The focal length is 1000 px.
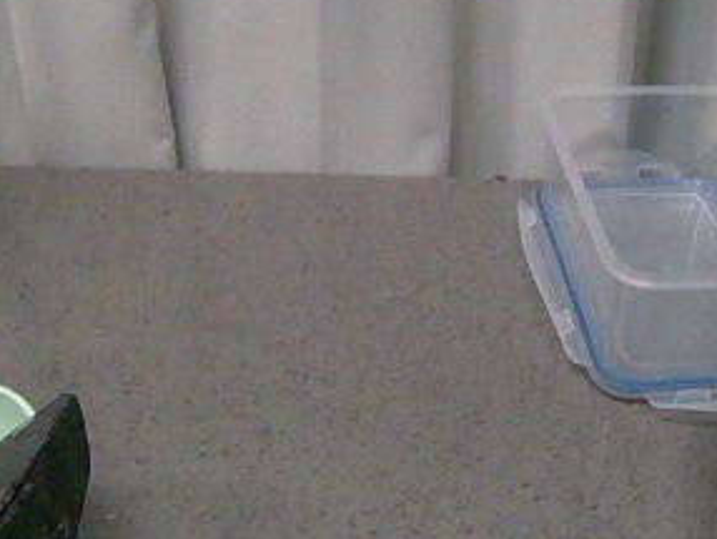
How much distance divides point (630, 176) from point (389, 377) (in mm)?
258

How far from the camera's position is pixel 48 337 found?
22.40 inches

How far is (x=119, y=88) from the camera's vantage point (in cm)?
67.8

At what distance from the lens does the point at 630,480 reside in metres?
0.46

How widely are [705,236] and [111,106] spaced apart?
408 mm

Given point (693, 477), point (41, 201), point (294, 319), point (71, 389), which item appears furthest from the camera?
point (41, 201)

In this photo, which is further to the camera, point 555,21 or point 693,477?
point 555,21

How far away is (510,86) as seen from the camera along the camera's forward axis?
26.40 inches

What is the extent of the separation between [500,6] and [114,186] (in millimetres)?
299

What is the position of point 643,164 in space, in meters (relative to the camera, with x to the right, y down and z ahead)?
(0.197, -0.073, 0.681)

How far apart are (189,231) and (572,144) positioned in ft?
0.86

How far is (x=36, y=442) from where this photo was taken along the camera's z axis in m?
0.09

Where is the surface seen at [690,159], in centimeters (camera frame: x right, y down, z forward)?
(22.9, -7.6, 67.6)

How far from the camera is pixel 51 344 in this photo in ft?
1.85

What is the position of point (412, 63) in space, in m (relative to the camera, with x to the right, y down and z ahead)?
(0.036, -0.137, 0.658)

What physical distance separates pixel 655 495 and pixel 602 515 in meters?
0.03

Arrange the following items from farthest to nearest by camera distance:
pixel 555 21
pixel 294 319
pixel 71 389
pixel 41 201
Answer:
1. pixel 41 201
2. pixel 555 21
3. pixel 294 319
4. pixel 71 389

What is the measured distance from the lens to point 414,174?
0.71 m

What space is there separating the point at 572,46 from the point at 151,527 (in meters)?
0.40

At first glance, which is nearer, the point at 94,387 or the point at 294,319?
the point at 94,387

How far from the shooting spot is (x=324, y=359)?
54.4 centimetres

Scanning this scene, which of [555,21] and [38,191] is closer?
[555,21]

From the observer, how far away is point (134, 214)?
68.1 cm
